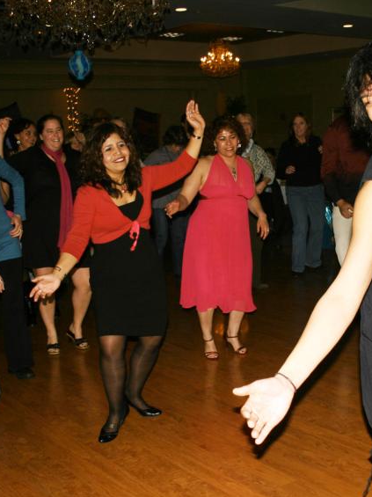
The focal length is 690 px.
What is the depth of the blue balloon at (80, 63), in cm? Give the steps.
Opposite edges: (80, 49), (80, 81)
Actual size ≈ 38.0 cm
Size in the image = 81 − 49 = 32 px
Depth = focal length × actual size ÷ size in the image = 690 × 38.0 ÷ 32 = 819.4 cm
